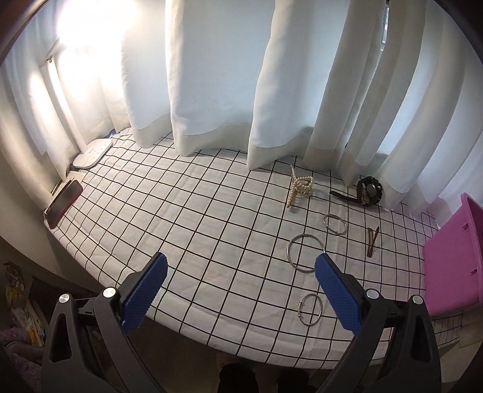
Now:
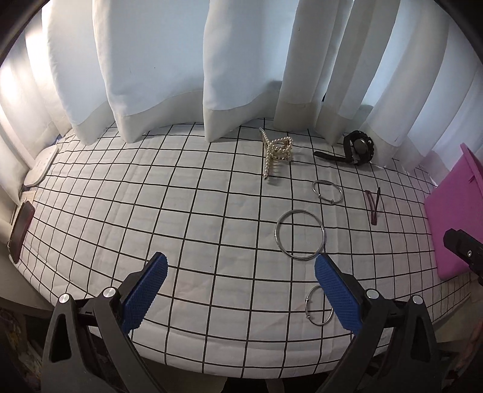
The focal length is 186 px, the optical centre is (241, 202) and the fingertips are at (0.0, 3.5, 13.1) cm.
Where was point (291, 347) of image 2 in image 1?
[280, 337]
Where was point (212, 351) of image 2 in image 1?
[220, 326]
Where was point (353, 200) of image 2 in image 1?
[355, 234]
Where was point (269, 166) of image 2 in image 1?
[292, 197]
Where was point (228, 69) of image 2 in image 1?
[272, 117]
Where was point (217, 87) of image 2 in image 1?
[262, 129]
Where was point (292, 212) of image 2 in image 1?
[303, 235]
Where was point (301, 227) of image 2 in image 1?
[308, 248]
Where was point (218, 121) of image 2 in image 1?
[259, 154]
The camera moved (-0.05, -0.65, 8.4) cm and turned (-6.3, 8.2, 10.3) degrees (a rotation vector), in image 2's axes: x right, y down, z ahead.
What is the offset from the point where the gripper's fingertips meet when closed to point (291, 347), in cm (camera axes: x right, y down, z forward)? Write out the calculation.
Match in image 1: (280, 337)
Lens distortion: too large to triangulate
Estimated depth ≈ 16.5 cm
Right of the camera ≈ 5.9 cm
Down from the camera ≈ 17.3 cm
From the fingertips = (right, down, depth) − fingertips = (5.9, 17.3, 16.5) − (0.0, 3.5, 13.1) = (5.9, 13.8, 3.4) cm
If I closed now, would that point be between the fingertips? no
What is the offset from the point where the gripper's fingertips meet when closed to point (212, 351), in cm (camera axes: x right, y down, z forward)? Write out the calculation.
Match in image 1: (220, 326)
Lens distortion: too large to triangulate
Estimated depth ≈ 16.1 cm
Right of the camera ≈ -3.4 cm
Down from the camera ≈ 17.2 cm
From the fingertips = (right, down, depth) − fingertips = (-3.4, 17.2, 16.1) − (0.0, 3.5, 13.1) = (-3.4, 13.7, 3.0) cm
If I closed now, would that point be between the fingertips? no
